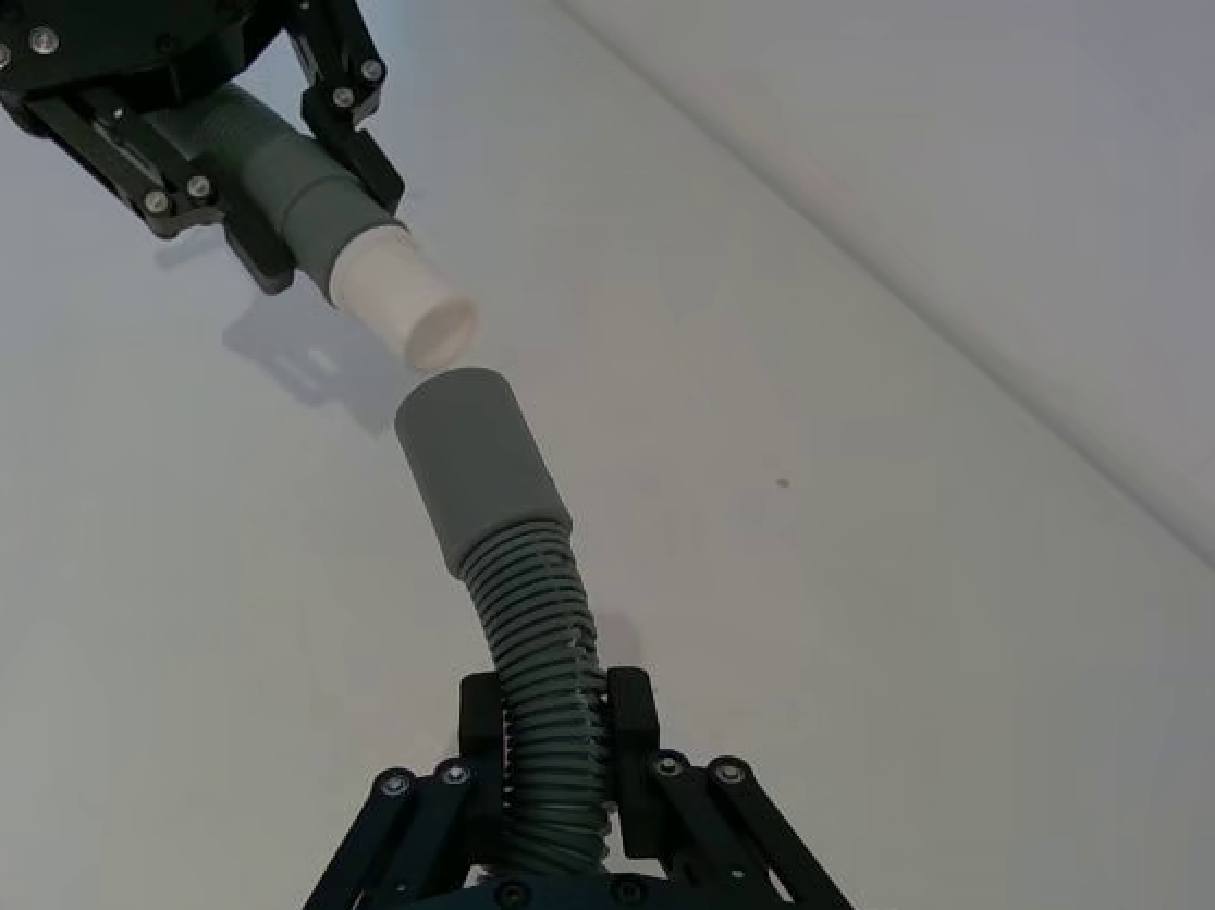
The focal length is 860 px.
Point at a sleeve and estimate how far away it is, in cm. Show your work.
Position in the image: (406, 297)
Edge pixels: (346, 245), (456, 354)
Apparent size = √((456 − 346)² + (354 − 245)²) = 155 px
Physical size ≈ 3.5 cm
Depth = focal length × physical size ÷ apparent size = 860 × 3.5 ÷ 155 = 19.4 cm
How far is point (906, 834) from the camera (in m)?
0.29
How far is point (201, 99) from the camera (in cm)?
20.1
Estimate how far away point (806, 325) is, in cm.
42.1
